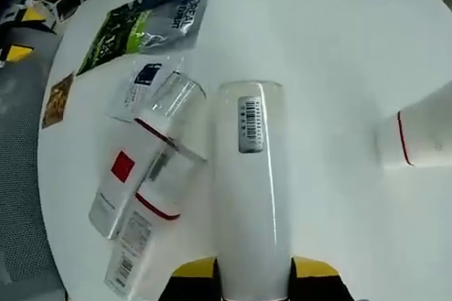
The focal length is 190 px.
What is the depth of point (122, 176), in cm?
9.9
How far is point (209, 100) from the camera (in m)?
0.13
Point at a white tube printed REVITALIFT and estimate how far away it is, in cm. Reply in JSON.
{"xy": [250, 169], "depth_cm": 9.1}
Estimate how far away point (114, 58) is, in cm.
13.0
